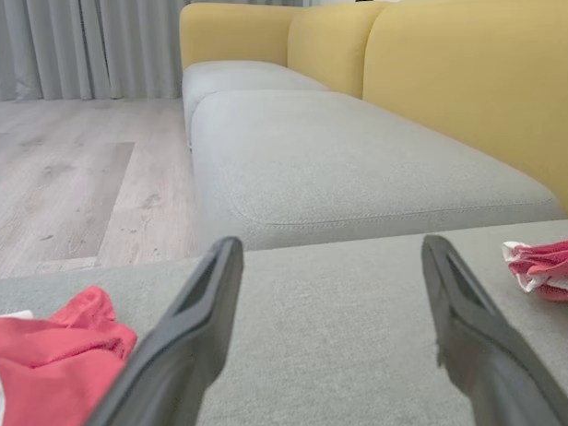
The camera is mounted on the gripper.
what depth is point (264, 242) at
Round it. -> Approx. 0.6 m
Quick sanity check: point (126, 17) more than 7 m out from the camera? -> No
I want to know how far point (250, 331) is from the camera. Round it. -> Approx. 0.3 m
